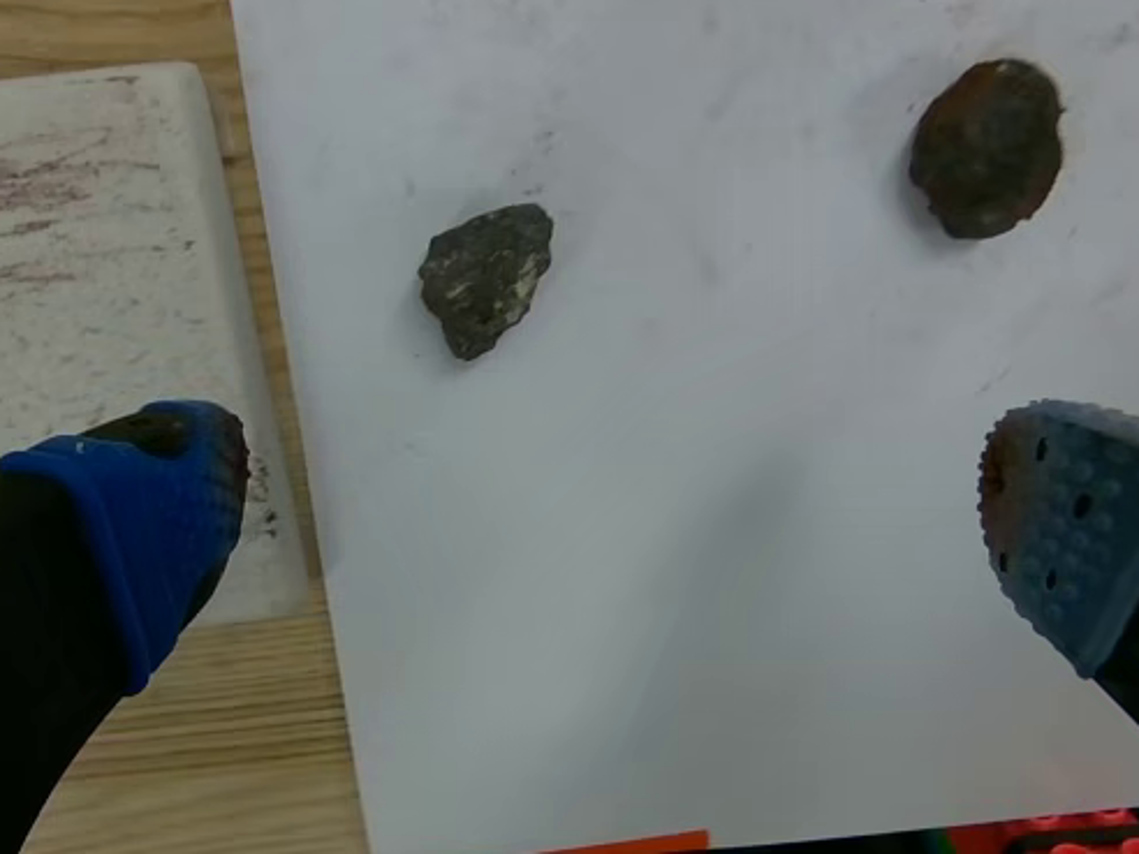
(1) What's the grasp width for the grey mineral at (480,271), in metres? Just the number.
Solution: 0.022
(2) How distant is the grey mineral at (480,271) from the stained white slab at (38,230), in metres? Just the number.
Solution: 0.073
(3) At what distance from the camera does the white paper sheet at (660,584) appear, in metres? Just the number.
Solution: 0.187
